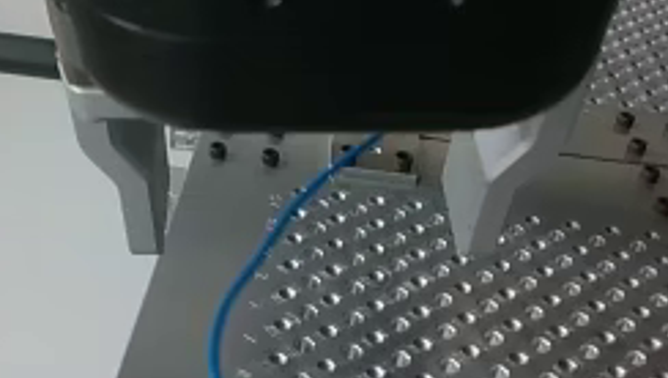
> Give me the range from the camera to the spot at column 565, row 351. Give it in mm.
The spot at column 565, row 351 appears at a camera distance of 368mm.
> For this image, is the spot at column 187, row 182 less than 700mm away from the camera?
yep
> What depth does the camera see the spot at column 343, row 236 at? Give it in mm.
The spot at column 343, row 236 is at a depth of 414mm.
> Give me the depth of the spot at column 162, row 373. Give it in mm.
The spot at column 162, row 373 has a depth from the camera of 328mm.
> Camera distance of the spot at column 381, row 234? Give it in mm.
The camera depth at the spot at column 381, row 234 is 419mm.
